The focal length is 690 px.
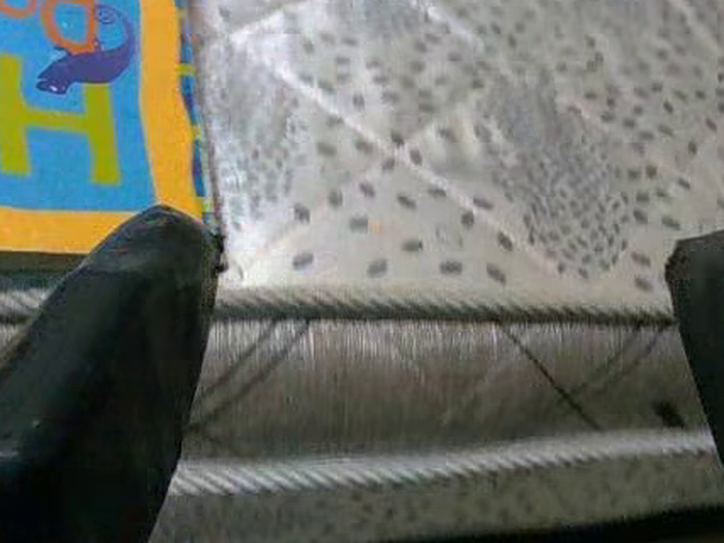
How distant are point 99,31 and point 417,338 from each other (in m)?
0.162

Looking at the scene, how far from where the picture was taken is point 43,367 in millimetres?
64

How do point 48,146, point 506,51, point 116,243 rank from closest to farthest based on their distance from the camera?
point 116,243 → point 48,146 → point 506,51

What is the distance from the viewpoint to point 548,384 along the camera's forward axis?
0.269 metres

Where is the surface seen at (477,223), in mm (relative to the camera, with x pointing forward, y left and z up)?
(278, -47, 20)

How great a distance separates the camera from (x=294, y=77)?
0.306 meters

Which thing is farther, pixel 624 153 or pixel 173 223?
pixel 624 153

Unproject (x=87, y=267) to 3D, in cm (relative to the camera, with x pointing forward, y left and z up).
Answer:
(7.8, 3.0, 0.1)

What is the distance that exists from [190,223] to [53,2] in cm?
19.3

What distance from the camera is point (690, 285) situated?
0.311 ft

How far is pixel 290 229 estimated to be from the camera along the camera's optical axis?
25.8 cm

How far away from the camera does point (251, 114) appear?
0.944 ft

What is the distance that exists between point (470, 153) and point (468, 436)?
11.9 centimetres

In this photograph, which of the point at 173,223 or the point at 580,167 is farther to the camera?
the point at 580,167

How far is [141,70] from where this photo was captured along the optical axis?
0.253 metres

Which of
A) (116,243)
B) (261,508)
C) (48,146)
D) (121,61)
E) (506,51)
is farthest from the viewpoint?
(506,51)

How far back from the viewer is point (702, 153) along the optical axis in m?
0.335

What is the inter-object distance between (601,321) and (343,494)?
132 millimetres

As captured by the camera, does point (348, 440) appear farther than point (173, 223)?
Yes

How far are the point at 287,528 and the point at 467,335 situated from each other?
14.9 cm

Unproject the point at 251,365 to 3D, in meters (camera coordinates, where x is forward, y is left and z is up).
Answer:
(0.239, 0.037, -0.031)

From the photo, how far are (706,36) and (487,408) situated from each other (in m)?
0.290

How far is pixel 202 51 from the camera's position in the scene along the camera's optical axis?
0.999 ft
